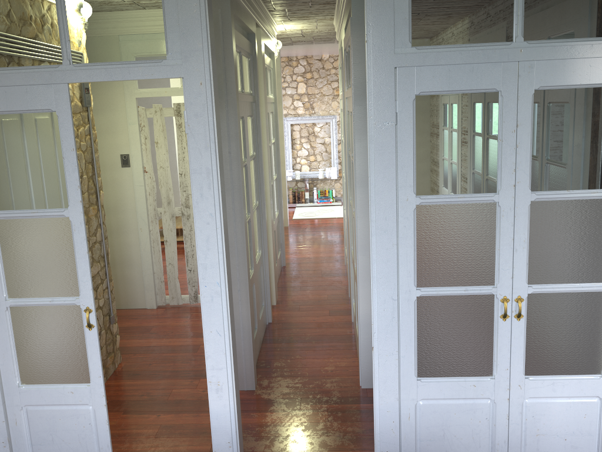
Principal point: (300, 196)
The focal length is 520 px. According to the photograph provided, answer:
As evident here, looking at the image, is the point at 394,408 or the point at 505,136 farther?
the point at 394,408

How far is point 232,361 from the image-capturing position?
8.27 feet

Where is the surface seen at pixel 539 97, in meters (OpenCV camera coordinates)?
(1.03, -0.42, 2.23)

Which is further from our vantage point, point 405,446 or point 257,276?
point 257,276

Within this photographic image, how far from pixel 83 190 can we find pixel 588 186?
321 centimetres

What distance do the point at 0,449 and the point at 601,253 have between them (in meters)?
3.06

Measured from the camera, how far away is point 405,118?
2258mm

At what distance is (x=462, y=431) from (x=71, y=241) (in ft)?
6.81

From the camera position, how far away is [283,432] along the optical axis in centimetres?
330

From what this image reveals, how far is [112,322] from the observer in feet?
13.6

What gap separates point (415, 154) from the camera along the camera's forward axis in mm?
2298

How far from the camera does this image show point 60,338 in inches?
99.7

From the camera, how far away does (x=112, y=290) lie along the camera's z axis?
4208mm

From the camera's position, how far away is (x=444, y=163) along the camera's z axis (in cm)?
230

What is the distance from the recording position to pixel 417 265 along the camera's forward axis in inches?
94.0

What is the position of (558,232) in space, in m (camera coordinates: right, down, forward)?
(1.15, 0.16, 2.33)

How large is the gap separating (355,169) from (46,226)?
6.34 feet

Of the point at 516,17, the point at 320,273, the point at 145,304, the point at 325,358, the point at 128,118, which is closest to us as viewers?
the point at 516,17

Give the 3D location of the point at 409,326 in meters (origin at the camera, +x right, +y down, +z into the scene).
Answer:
(0.51, 0.61, 2.43)

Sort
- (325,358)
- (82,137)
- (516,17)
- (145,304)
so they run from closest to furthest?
(516,17) < (82,137) < (325,358) < (145,304)

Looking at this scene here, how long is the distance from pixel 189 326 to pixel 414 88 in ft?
11.8

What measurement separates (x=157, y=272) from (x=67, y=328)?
116 inches
